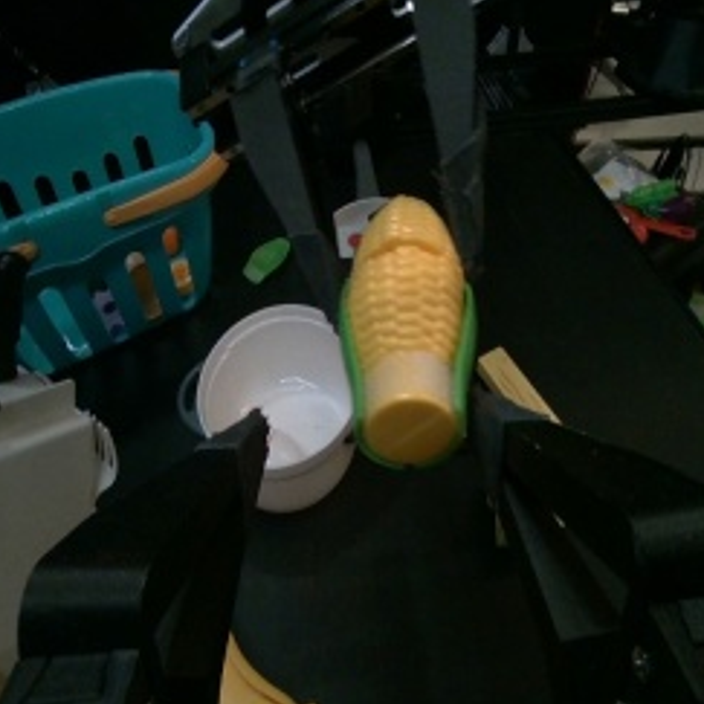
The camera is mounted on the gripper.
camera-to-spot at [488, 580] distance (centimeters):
29
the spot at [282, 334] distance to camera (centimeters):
37
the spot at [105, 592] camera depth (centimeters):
7
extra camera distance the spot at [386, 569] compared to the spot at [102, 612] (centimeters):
23
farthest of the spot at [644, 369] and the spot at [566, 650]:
spot at [644, 369]
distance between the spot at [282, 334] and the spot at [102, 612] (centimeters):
30
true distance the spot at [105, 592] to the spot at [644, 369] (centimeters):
43
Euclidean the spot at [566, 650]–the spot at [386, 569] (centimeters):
21
